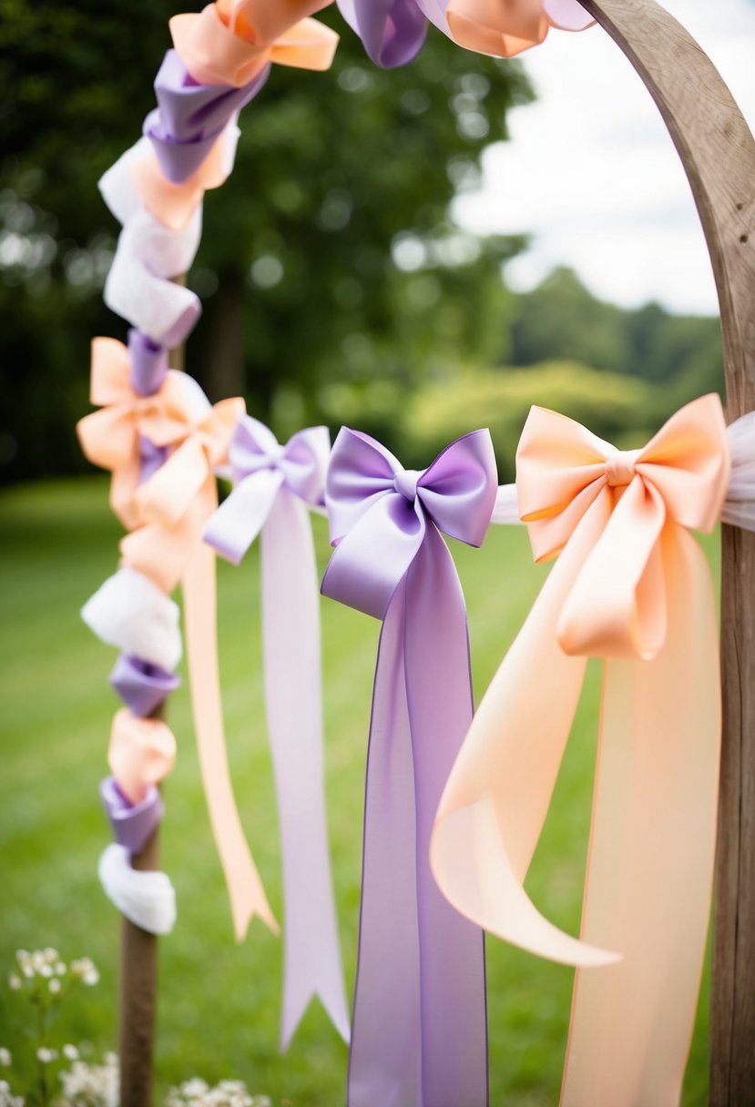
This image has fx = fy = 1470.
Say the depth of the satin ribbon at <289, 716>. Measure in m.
1.36 m
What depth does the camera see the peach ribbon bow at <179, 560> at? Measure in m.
1.41 m
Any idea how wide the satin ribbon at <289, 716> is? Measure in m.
0.05 m
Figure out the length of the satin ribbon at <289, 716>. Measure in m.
0.57 m
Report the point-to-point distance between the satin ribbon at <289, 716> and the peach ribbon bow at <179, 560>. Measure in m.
0.19 m
